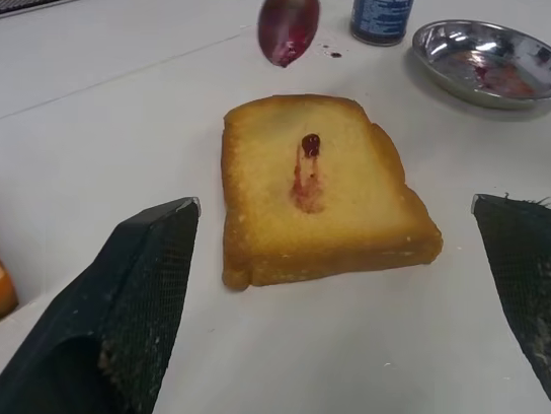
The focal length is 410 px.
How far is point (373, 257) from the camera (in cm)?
20.9
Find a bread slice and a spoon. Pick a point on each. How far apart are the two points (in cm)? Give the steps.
Bread slice: at (321, 204), depth: about 22.2 cm
Spoon: at (288, 24), depth: about 19.5 cm
Difference in the image plane: about 9.1 cm
Depth difference = 22.2 - 19.5 = 2.7 cm
Total distance = sqrt(difference in the image plane^2 + depth difference^2) = sqrt(9.1^2 + 2.7^2) = 9.5 cm
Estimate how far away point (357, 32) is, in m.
0.401
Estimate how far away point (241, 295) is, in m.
0.194
